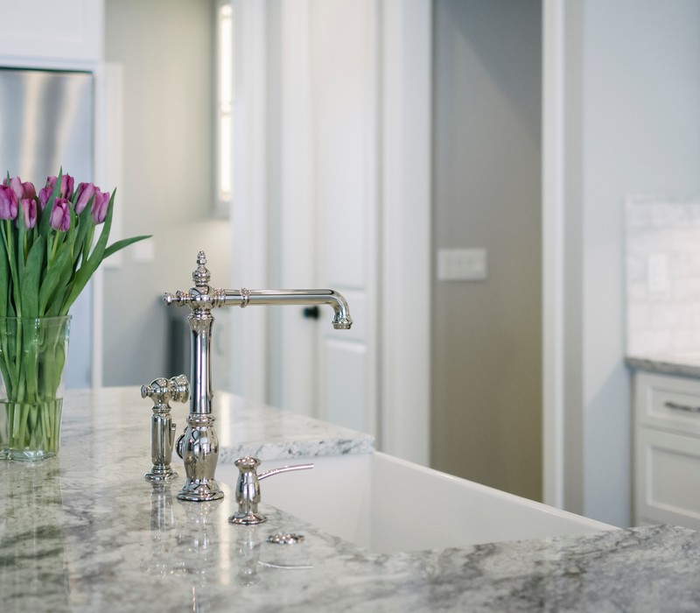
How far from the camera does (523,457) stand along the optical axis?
12.7 ft

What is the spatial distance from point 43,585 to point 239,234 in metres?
3.36

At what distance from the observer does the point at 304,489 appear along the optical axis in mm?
1665

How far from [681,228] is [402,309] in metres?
1.02

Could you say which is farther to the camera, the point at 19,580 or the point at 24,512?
the point at 24,512

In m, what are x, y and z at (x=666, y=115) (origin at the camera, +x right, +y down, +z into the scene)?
(0.99, -0.60, 2.99)

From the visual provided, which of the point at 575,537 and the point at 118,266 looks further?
the point at 118,266

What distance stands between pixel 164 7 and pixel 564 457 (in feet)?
12.0

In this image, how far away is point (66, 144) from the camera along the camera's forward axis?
10.5 feet

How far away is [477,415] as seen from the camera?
3795 mm

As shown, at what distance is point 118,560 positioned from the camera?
0.93 meters

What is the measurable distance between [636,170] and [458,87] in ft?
3.30

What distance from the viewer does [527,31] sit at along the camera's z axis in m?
3.90

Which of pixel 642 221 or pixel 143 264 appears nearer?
pixel 642 221

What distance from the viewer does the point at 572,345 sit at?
2.88 metres

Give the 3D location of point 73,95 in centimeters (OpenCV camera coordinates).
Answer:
(-92, -70, 319)

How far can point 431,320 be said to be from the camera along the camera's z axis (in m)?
3.66

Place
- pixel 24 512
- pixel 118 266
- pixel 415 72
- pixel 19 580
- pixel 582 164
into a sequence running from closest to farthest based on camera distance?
pixel 19 580
pixel 24 512
pixel 582 164
pixel 415 72
pixel 118 266

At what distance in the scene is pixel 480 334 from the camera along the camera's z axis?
378 cm

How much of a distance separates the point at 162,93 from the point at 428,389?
272 centimetres

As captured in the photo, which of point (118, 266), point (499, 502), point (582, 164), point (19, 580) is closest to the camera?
point (19, 580)

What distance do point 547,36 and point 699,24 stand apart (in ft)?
1.75

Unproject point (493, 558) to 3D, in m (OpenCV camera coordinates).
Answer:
(0.14, 0.24, 0.92)
